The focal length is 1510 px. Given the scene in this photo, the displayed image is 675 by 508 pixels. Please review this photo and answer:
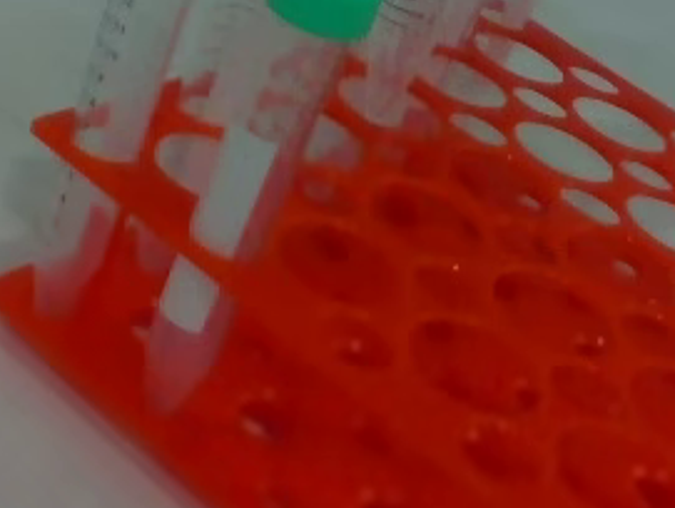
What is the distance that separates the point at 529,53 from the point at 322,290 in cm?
19.3

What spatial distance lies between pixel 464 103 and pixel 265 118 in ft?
0.45

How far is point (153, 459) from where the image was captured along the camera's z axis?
0.34 m

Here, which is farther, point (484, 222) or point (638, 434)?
point (484, 222)

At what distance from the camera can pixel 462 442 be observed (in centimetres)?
29.5

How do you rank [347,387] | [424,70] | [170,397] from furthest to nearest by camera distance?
[424,70]
[170,397]
[347,387]

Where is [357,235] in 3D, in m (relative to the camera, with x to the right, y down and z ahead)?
(0.004, -0.004, 0.339)

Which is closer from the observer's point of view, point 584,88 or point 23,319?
point 23,319

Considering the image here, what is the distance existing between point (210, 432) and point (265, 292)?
0.151 feet

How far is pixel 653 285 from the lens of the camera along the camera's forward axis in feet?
1.22

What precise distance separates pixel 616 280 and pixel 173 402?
4.37 inches

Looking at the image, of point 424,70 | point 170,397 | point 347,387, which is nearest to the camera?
point 347,387

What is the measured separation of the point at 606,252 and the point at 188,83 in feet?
0.37

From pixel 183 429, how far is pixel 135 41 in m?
0.09

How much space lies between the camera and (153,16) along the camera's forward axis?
305mm

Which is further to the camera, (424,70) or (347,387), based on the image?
(424,70)

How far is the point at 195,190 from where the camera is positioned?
0.34m

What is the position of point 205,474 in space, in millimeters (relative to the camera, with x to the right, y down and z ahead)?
(-28, 47, 329)

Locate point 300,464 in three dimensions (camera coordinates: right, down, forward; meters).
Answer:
(-0.008, 0.047, 0.341)

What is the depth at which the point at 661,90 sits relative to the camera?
62.6 centimetres

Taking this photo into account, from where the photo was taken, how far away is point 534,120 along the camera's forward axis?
0.42 meters

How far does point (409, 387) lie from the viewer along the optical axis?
29.9 centimetres

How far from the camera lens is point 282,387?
14.00 inches
